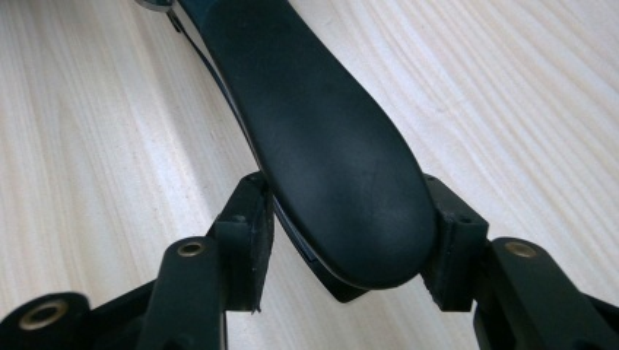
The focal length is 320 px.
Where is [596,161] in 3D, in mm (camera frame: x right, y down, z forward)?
(156, -8, 170)

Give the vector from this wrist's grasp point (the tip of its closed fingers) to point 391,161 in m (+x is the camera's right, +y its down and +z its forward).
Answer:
(0.013, -0.012, -0.030)

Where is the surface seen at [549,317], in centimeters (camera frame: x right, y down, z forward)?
(3.9, 2.3, 5.1)

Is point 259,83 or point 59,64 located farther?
point 59,64

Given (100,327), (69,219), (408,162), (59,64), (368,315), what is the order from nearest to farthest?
(100,327)
(408,162)
(368,315)
(69,219)
(59,64)

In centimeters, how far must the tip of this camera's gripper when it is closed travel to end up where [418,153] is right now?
8.5

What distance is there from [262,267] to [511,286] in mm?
56

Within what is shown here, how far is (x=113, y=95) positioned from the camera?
0.640ft

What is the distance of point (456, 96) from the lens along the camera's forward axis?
0.183 metres

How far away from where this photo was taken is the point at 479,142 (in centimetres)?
17.6

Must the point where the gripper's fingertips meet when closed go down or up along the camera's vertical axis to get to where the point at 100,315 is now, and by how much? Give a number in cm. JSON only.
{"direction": "down", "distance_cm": 1.9}

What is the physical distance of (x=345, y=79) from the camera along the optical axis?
0.090m

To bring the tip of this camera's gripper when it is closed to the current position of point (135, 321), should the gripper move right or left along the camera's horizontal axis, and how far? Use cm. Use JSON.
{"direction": "left", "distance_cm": 4.4}

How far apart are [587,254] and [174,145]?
0.750 ft

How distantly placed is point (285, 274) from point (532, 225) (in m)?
0.131

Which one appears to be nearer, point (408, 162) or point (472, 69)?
point (408, 162)

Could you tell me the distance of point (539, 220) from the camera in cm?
16.4

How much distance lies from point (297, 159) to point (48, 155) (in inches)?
7.30

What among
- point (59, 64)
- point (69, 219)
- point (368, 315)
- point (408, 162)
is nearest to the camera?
point (408, 162)

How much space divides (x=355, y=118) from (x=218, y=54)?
47mm

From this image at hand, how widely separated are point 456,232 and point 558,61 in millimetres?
178

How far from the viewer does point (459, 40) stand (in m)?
0.191

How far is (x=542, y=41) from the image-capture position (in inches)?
7.40

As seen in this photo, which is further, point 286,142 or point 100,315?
point 286,142

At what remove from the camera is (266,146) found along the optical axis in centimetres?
8.5

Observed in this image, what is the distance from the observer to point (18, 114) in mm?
195

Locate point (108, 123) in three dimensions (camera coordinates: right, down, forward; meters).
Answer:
(-0.121, -0.032, 0.191)
